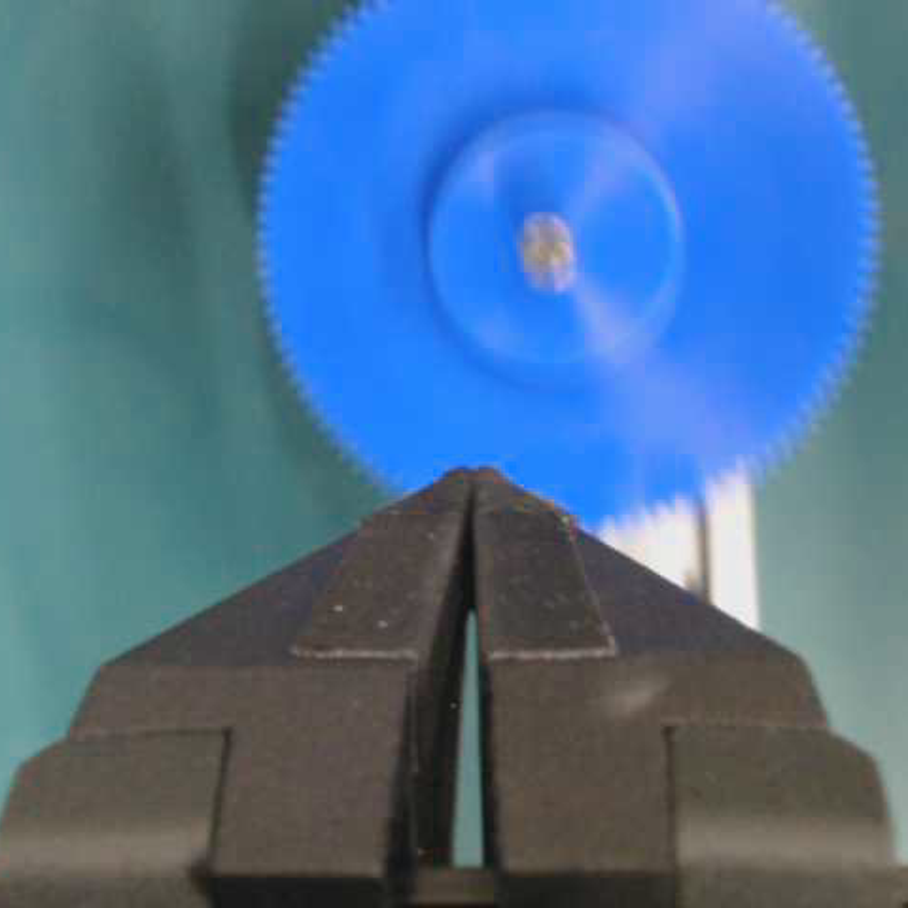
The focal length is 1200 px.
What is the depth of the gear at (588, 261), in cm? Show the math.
Actual span: about 14.1 cm
Endpoints: (263, 261), (873, 261)
Apparent span = 873 - 263 = 610 px
Distance = focal length * actual span / apparent span = 1200 * 14.1 / 610 = 27.7 cm
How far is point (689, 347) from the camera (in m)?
0.279
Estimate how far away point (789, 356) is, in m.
0.275
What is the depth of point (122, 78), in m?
0.339
